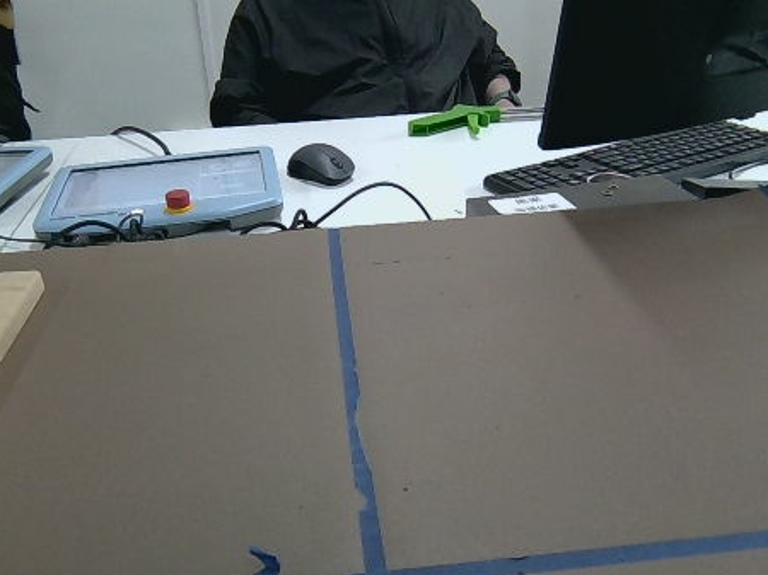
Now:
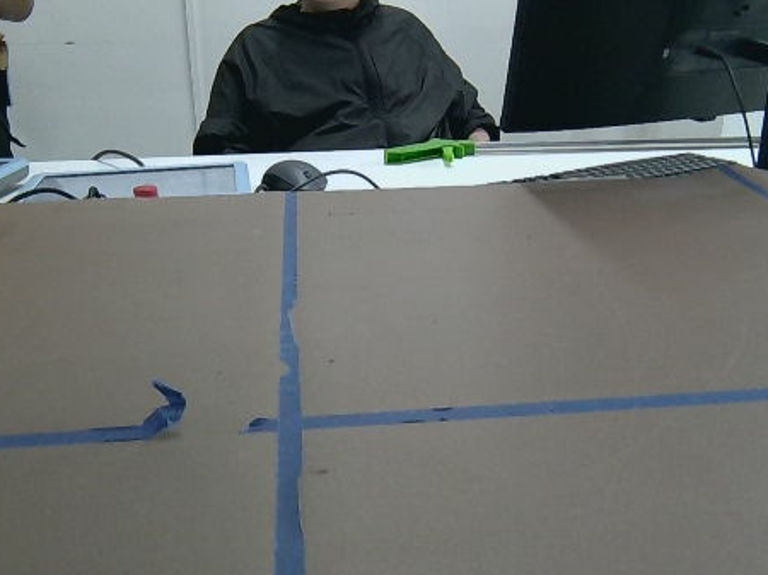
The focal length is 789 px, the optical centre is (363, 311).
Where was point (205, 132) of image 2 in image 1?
[221, 93]
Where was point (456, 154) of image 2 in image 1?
[481, 122]
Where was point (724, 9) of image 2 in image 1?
out of view
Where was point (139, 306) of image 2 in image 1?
[209, 408]
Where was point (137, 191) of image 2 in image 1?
[169, 200]
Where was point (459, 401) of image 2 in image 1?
[534, 547]
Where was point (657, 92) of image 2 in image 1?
[699, 100]
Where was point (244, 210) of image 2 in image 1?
[289, 258]
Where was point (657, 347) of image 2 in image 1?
[716, 464]
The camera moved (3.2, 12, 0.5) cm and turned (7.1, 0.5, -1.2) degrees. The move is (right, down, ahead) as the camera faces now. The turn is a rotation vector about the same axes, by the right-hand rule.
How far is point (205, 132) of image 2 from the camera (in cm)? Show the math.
Same point in image 1: (221, 93)
Lens distortion: small
Corrected for the turn = (221, 93) rotated by (-7.1, -0.5, 1.2) degrees = (221, 192)
Shift in y = 192 - 132 = 60 px
Pixels from centre = 192 - 311 = -119 px
Depth = (focal length · move down - pixels from centre · move ahead) / shift = (789 · 12 - (-119) · 0.5) / 60 = (9468 - (-59.5)) / 60 = 9527.5 / 60 = 158.8 cm
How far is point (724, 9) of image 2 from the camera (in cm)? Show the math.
Same point in image 1: out of view, so can't triangulate
Depth ≈ 80.4 cm
